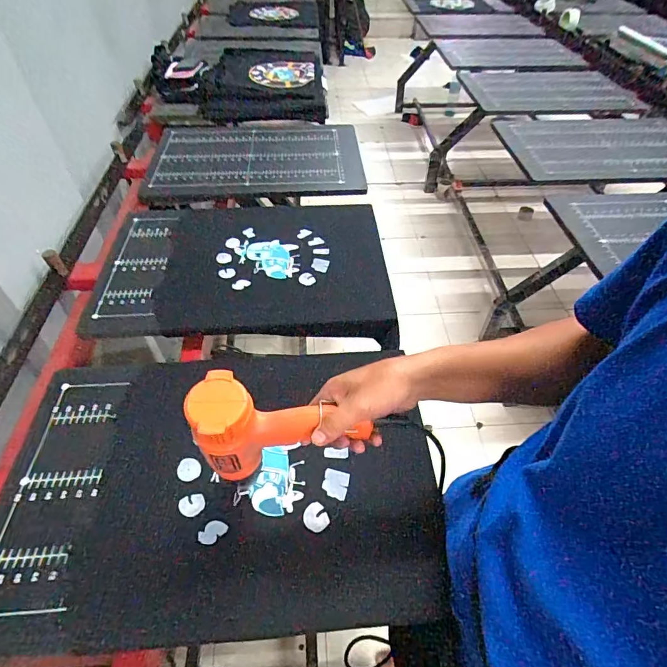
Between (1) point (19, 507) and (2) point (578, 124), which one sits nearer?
(1) point (19, 507)

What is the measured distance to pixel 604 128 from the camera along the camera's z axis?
1481 mm

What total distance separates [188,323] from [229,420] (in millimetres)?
487

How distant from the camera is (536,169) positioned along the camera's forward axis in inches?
49.73

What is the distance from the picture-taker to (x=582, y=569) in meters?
0.390

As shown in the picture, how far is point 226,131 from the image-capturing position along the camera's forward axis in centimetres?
139.3

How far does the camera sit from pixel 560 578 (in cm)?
39.4

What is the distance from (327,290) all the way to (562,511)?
60.2cm

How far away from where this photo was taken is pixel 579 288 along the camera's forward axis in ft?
7.071

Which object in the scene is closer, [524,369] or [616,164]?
[524,369]

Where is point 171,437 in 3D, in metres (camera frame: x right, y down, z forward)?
(-0.245, 0.159, 0.632)

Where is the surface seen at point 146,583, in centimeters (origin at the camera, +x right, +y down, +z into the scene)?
(-22.7, 30.3, 50.1)

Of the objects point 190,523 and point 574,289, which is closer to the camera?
point 190,523

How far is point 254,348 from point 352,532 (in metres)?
0.403

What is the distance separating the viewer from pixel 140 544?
532 millimetres

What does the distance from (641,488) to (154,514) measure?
56.4cm

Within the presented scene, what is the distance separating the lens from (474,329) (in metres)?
2.223

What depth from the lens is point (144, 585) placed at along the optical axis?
500mm

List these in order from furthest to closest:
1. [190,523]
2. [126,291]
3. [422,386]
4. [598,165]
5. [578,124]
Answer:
[578,124] > [598,165] > [126,291] > [190,523] > [422,386]

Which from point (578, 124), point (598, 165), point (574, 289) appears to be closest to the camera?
point (598, 165)

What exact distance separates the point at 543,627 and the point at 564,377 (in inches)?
9.28

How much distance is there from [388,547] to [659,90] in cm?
226.3

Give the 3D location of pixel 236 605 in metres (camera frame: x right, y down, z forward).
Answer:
(-0.115, 0.323, 0.489)
